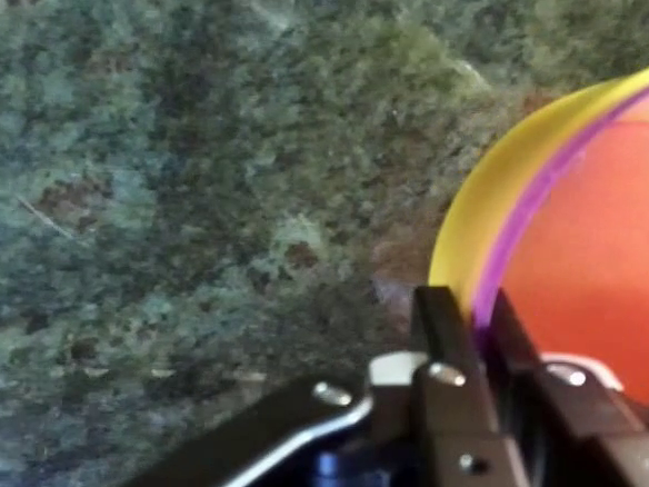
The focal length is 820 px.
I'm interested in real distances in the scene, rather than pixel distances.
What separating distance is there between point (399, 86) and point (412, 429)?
0.522 ft

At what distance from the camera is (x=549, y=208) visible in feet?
0.671

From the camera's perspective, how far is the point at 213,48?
0.241 metres

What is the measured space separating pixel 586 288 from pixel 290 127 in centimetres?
10.0

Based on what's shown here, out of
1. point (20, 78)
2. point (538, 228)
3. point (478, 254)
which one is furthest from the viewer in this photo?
point (20, 78)

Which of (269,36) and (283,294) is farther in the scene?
(283,294)

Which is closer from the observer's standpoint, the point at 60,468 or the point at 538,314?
the point at 538,314

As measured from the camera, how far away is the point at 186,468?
4.03 inches

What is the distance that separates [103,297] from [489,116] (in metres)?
0.137

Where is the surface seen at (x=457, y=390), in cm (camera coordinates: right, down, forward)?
(2.0, 2.2, 12.3)

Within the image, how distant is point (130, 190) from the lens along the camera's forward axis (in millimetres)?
246

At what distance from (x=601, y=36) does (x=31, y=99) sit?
0.181 metres

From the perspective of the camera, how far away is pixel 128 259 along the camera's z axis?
251 mm

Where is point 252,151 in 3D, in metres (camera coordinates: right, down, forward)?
(-0.022, -0.028, 0.252)

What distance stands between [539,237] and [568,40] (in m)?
0.095

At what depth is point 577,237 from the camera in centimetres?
20.8

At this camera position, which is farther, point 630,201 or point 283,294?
point 283,294

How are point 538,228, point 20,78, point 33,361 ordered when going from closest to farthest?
1. point 538,228
2. point 20,78
3. point 33,361

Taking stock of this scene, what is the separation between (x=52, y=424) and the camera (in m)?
0.260

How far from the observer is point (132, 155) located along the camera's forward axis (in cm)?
24.3

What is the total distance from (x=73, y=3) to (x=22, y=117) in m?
0.035

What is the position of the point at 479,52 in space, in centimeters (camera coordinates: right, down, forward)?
(4.9, -6.1, 26.2)

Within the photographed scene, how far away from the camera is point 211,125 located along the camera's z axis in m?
0.247
